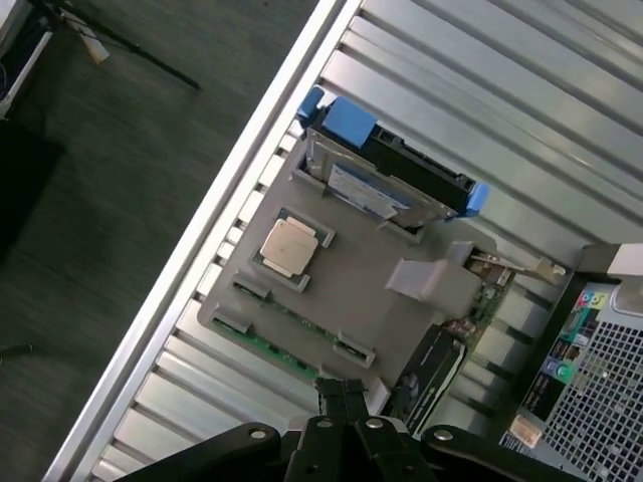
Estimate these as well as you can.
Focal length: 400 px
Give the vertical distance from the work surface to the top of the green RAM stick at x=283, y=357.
0.034 metres
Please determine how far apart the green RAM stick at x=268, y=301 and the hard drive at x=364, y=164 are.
0.172 metres
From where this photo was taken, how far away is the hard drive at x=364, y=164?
0.233 metres
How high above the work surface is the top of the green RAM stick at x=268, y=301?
0.030 metres
